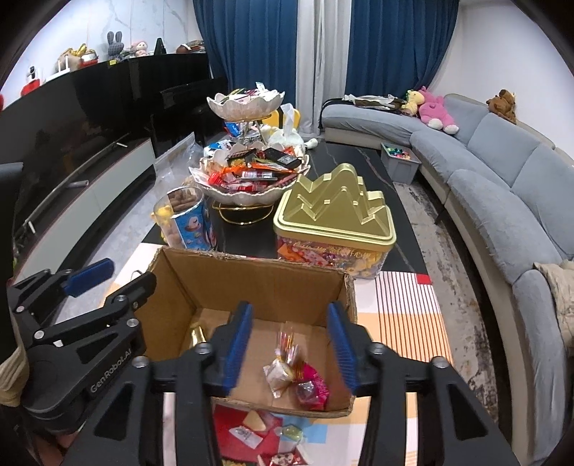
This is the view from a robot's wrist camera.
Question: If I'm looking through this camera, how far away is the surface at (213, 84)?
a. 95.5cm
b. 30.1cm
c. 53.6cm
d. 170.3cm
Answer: d

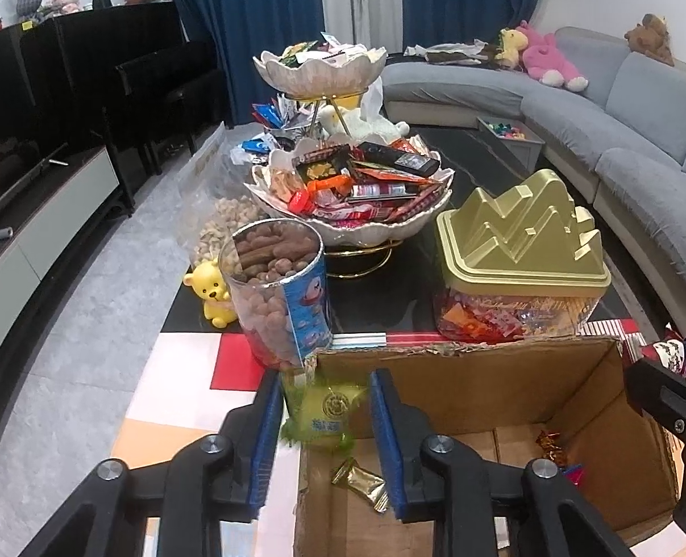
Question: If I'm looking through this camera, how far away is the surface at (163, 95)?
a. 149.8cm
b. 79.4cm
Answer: a

